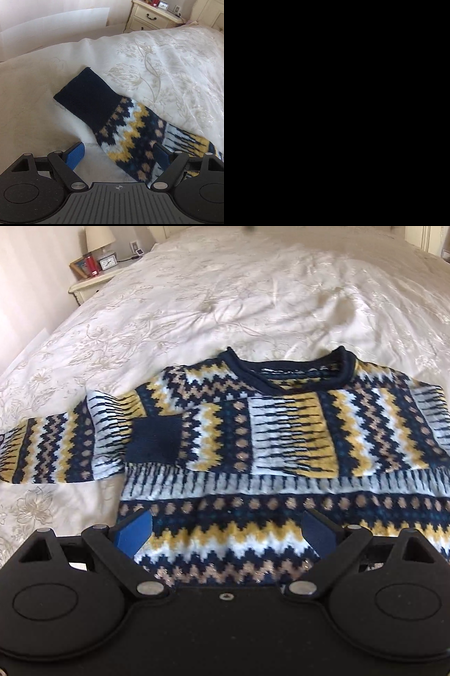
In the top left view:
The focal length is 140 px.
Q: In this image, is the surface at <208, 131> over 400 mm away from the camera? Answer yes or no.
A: no
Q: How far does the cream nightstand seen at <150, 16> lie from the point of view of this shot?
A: ~1096 mm
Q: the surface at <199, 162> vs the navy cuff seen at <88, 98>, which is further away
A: the navy cuff seen at <88, 98>
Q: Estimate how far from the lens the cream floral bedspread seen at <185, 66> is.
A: ~312 mm
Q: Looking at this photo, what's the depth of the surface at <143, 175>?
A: ~145 mm
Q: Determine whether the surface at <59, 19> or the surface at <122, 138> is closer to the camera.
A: the surface at <122, 138>
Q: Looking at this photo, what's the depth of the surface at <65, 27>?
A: ~844 mm
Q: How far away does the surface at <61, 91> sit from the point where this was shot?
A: ~159 mm
